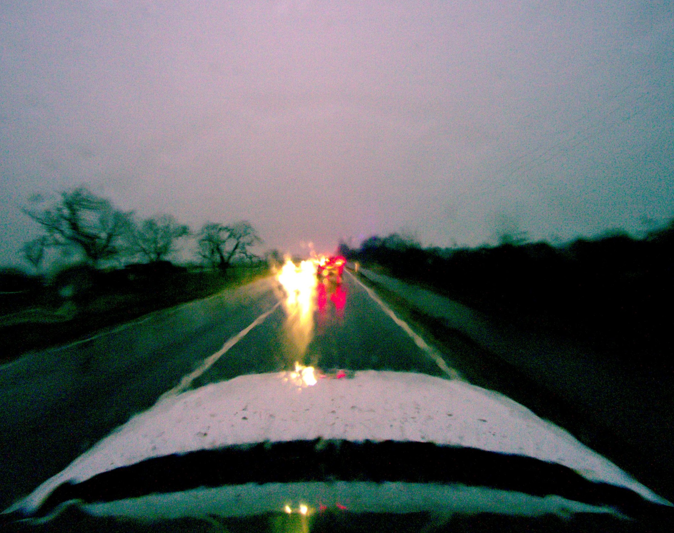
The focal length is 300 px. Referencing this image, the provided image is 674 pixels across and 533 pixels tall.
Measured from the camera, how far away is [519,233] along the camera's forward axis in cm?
1270

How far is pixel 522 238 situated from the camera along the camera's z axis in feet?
42.1

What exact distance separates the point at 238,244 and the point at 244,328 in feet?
126

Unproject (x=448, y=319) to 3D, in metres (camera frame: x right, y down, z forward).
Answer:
(2.93, 1.37, 8.08)

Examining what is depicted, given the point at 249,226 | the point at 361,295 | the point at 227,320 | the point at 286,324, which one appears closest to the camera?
the point at 286,324

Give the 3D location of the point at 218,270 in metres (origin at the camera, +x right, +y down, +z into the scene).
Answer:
(-9.78, 0.29, 24.68)

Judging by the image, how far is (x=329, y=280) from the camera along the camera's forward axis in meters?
18.9

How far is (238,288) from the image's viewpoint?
17.0 m

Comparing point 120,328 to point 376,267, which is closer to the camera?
point 120,328

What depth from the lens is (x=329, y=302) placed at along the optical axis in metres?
18.9

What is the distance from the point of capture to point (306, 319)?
7343 mm

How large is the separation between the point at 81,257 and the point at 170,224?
12729 millimetres

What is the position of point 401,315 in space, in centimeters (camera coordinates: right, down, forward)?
(170, 126, 804)

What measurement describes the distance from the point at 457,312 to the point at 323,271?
11.0 m

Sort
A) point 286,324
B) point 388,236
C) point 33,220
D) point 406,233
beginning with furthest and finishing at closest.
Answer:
1. point 388,236
2. point 33,220
3. point 406,233
4. point 286,324

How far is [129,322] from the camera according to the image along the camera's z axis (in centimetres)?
869

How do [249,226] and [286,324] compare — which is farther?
[249,226]

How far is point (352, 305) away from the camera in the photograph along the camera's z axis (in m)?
9.66

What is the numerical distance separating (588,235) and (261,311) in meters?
31.1

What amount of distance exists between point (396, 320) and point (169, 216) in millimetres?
41553

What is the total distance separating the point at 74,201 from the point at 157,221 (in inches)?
453

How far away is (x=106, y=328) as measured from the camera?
795 centimetres

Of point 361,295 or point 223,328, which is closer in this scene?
point 223,328
